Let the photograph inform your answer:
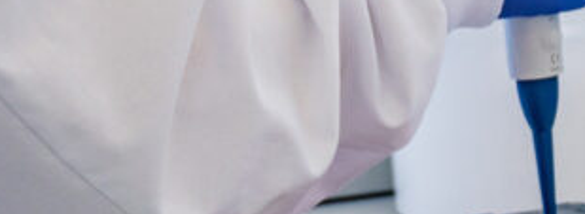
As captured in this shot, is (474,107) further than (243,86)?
Yes

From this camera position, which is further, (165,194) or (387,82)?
(387,82)

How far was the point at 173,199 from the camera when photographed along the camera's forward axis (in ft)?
1.79

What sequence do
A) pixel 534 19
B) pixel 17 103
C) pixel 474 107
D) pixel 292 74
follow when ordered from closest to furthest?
pixel 17 103, pixel 292 74, pixel 534 19, pixel 474 107

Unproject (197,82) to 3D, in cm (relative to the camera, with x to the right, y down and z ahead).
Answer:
(-4, -1, 56)

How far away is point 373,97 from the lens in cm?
64

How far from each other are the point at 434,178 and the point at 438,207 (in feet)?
0.09

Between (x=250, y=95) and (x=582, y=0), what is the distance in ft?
1.02

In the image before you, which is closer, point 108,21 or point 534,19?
point 108,21

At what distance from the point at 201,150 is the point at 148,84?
0.05 meters

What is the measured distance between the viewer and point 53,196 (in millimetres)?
526

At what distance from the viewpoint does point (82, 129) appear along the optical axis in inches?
19.8

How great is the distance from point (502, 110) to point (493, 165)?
56 mm

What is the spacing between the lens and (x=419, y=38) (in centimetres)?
65

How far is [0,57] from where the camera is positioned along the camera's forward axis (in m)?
0.49

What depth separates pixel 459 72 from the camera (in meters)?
1.22

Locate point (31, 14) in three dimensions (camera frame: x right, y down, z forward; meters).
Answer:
(-0.10, -0.03, 0.50)

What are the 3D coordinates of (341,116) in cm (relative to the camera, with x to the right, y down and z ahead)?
(2, 0, 65)

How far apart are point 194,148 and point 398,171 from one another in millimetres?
773

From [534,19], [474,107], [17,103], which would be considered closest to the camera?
[17,103]

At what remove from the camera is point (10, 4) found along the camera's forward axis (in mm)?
491

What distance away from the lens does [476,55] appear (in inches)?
47.7

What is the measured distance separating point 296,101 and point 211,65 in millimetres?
50
